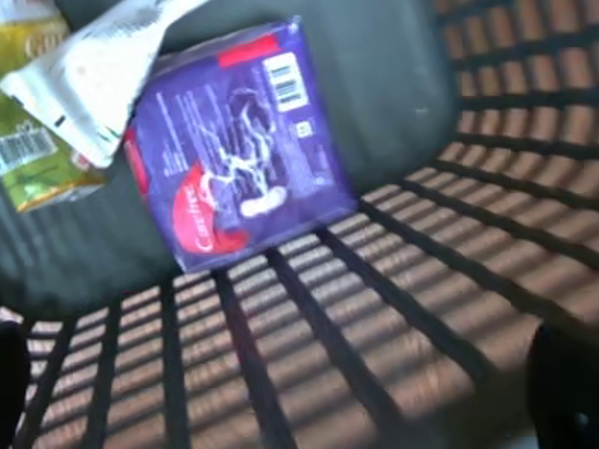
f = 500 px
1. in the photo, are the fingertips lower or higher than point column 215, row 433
higher
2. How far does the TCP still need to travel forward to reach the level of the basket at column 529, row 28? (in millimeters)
223 mm
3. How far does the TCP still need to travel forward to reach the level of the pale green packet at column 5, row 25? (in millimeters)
198 mm
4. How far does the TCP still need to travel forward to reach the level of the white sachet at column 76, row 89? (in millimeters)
203 mm
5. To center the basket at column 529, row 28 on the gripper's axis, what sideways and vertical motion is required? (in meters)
0.151 m right, then 0.024 m up
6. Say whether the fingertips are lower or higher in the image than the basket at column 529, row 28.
lower
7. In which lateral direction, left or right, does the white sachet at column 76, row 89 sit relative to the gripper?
left
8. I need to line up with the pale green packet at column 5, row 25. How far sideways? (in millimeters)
140 mm left
